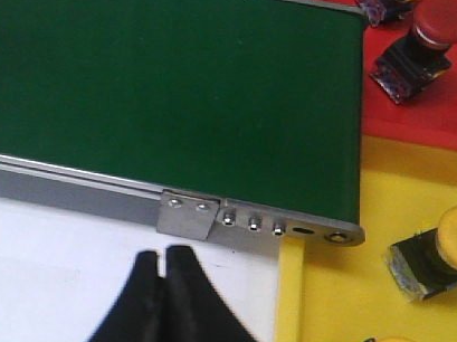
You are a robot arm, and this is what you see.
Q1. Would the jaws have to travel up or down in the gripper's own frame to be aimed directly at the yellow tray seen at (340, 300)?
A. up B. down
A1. B. down

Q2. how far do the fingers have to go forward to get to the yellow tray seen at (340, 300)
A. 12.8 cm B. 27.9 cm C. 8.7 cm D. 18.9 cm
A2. D. 18.9 cm

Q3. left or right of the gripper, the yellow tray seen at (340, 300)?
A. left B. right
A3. B. right

